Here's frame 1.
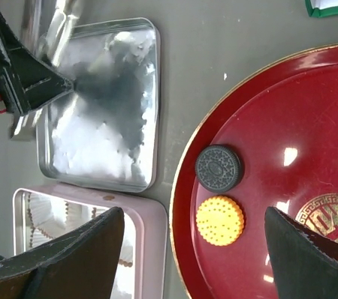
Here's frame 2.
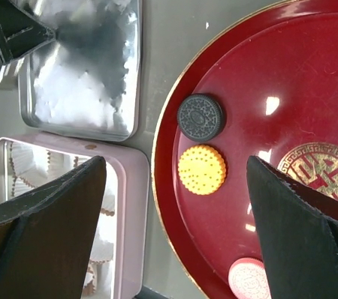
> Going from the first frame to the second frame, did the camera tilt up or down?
down
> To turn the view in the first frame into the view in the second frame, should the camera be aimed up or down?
down
